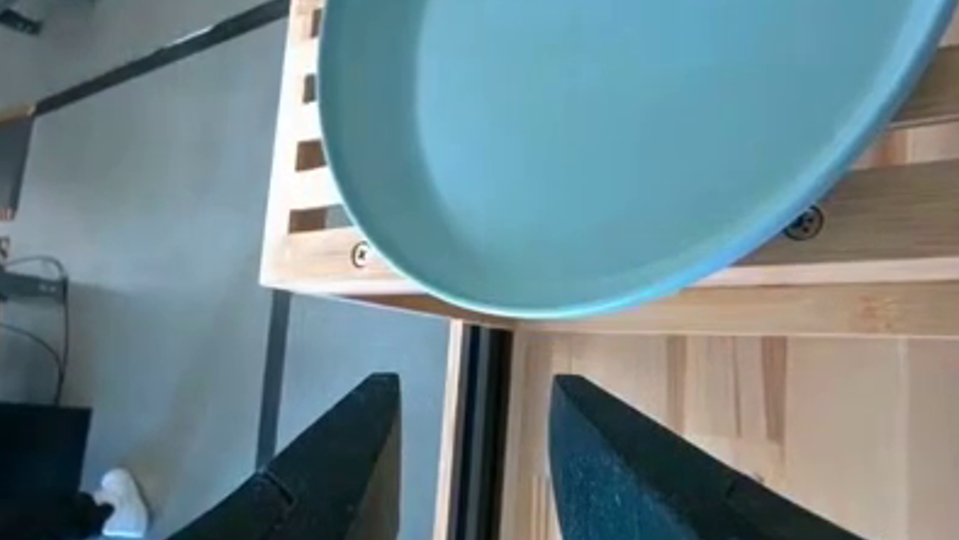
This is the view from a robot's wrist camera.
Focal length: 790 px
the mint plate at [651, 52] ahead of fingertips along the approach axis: 106 millimetres
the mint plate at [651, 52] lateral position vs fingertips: right by 49 millimetres
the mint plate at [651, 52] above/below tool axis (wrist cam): up by 40 millimetres
